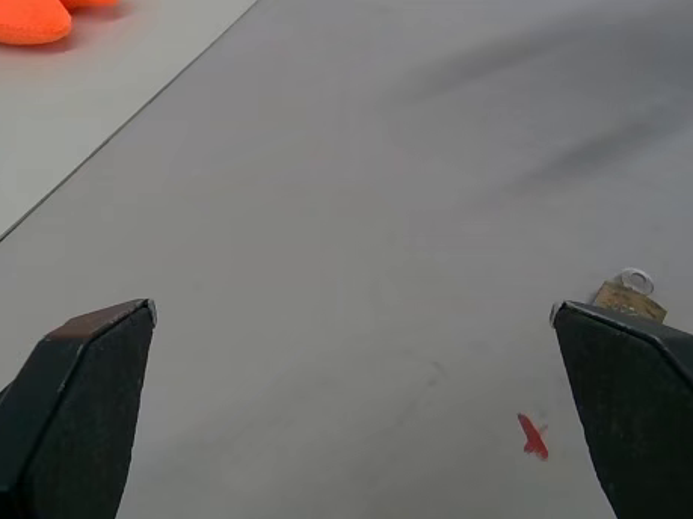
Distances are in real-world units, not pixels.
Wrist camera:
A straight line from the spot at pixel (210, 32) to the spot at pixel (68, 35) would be 8.1 cm long.
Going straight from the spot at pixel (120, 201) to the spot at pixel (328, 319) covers 11.0 cm.
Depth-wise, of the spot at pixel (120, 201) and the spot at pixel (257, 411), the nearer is the spot at pixel (257, 411).
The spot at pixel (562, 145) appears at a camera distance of 29.0 cm.
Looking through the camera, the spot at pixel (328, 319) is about 21.7 cm away.
